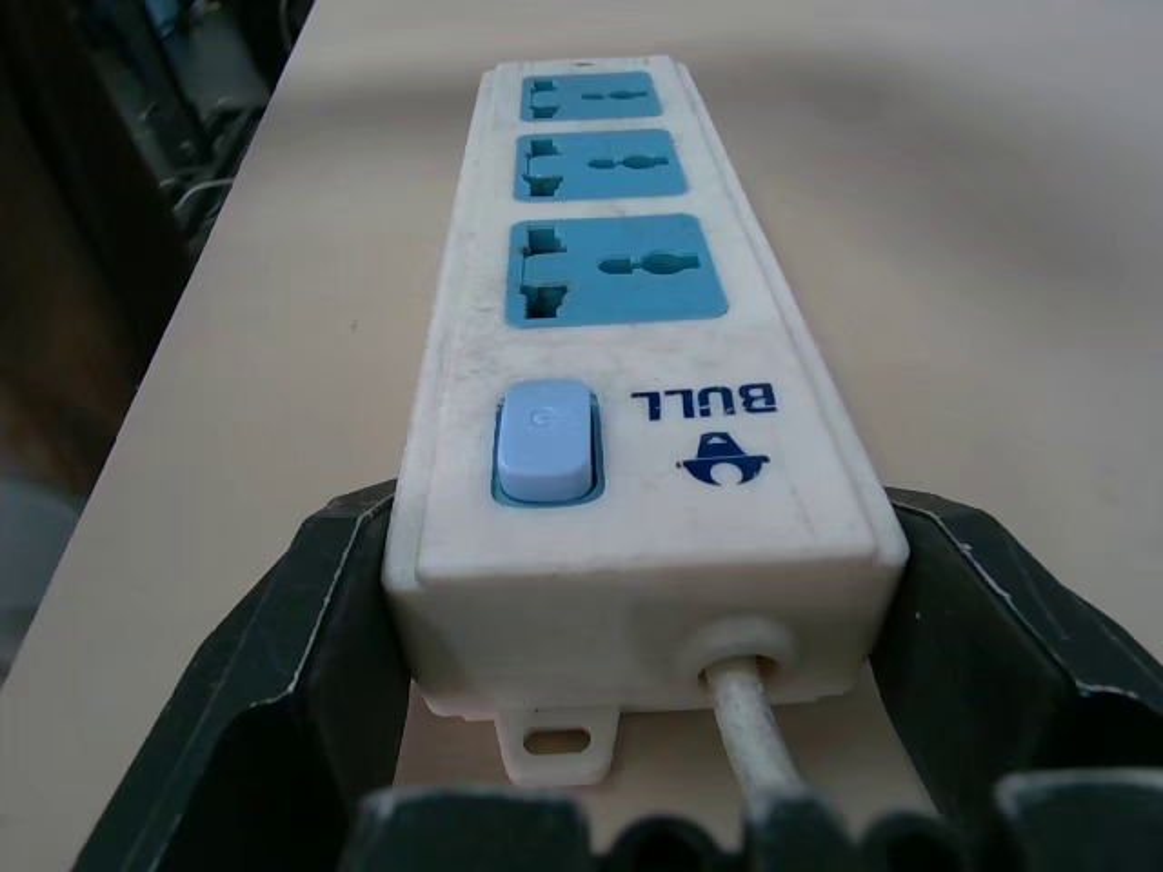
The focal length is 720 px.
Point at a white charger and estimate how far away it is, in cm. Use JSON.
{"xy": [640, 498], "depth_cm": 7.7}
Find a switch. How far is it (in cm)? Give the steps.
Pixel: (547, 427)
Opposite edges: (498, 441), (591, 441)
Apparent size = 591 − 498 = 93 px
Physical size ≈ 1.0 cm
Depth = focal length × physical size / apparent size = 720 × 1.0 / 93 = 7.7 cm
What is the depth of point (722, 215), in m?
0.127
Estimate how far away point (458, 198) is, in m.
0.137
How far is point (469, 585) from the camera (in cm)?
7.2
